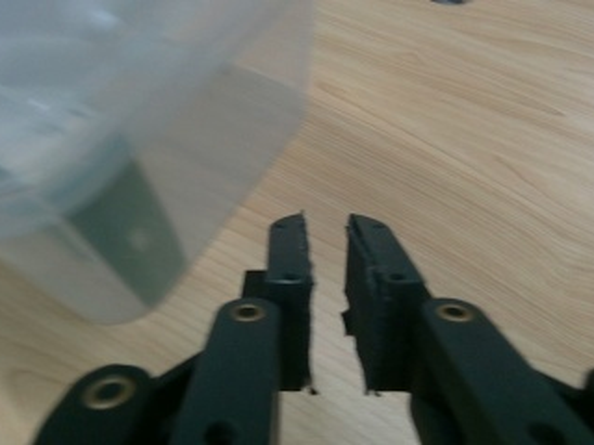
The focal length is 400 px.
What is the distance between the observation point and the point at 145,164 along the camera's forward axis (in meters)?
0.127

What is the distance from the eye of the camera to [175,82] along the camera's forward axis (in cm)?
11.5

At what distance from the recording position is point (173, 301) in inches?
7.10

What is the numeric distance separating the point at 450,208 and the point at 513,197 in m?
0.037

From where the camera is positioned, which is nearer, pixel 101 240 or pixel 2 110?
pixel 101 240

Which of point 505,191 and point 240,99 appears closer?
point 240,99

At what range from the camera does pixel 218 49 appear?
0.130 metres

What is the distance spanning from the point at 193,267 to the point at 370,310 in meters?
0.127

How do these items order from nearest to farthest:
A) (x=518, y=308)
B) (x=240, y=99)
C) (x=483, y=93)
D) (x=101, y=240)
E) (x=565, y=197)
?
1. (x=101, y=240)
2. (x=240, y=99)
3. (x=518, y=308)
4. (x=565, y=197)
5. (x=483, y=93)

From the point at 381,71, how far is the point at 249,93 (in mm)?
134

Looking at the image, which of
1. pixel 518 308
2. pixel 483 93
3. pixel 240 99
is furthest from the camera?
pixel 483 93

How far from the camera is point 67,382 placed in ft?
0.528

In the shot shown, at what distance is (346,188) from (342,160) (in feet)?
0.064

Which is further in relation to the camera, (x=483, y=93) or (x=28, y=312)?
(x=483, y=93)

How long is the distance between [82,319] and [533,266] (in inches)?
8.29

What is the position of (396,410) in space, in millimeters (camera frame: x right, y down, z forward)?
(39, 75, 160)

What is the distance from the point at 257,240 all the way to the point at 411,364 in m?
0.130

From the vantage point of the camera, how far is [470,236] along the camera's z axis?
20.3 cm

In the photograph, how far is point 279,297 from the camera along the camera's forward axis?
7.8 cm

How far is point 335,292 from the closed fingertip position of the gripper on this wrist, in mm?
78

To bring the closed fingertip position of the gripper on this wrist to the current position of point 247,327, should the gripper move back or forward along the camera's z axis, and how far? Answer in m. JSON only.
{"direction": "back", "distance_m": 0.045}

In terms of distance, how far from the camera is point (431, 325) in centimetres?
6.6

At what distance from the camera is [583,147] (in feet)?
0.780

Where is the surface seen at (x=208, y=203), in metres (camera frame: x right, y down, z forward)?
(-0.040, -0.009, 0.181)

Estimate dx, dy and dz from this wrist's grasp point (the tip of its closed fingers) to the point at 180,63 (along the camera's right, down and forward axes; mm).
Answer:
(-40, -52, 2)

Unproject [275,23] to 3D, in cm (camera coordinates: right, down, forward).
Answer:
(-0.8, -7.9, 15.8)

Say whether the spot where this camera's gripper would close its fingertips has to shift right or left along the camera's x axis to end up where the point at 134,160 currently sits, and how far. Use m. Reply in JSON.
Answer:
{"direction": "left", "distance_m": 0.056}
